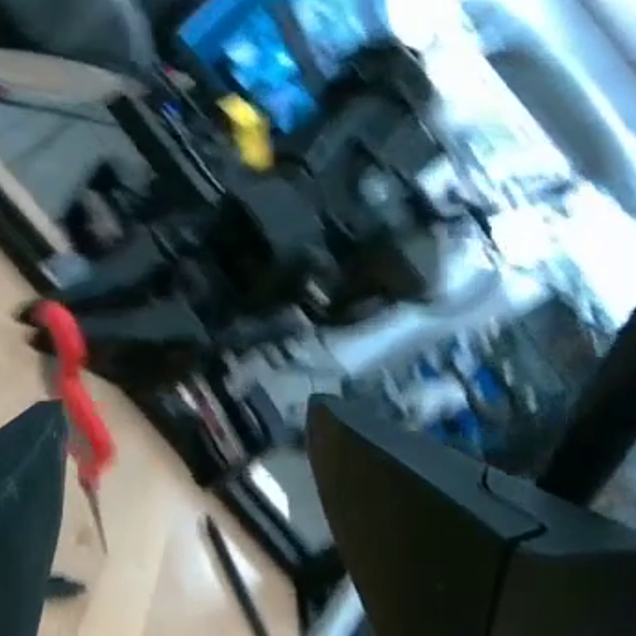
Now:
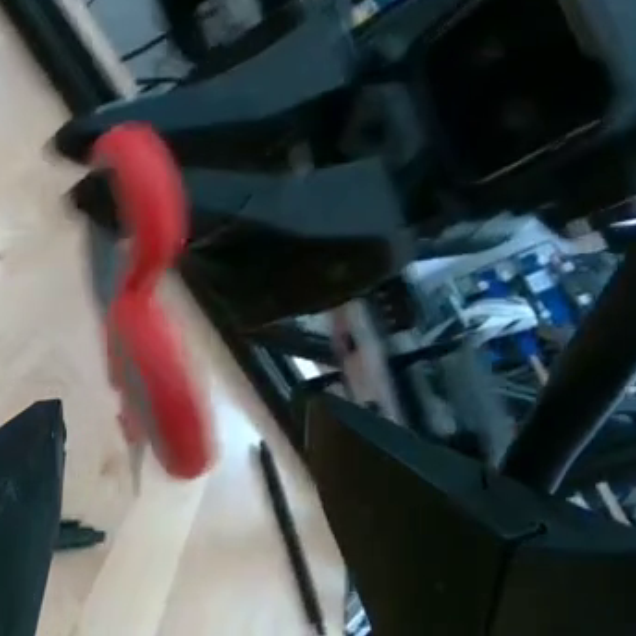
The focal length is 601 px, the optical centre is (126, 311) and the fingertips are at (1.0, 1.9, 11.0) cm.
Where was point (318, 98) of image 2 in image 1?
[155, 270]
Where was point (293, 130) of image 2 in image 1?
[146, 285]
